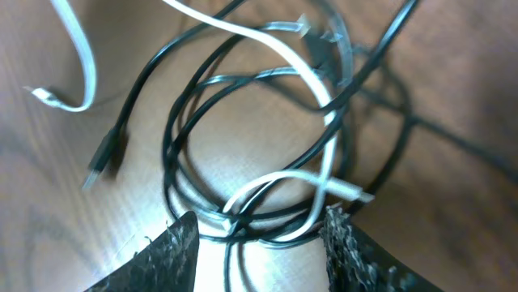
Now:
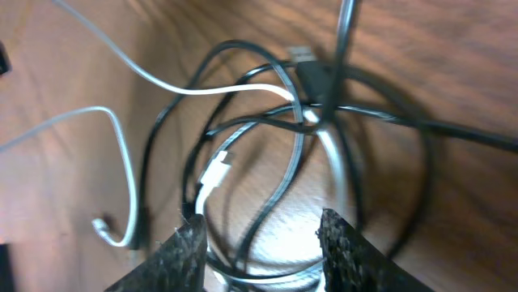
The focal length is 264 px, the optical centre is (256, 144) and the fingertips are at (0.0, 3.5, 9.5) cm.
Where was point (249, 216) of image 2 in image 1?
[226, 156]
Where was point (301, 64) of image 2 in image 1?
[308, 36]
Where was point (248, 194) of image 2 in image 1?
[229, 137]
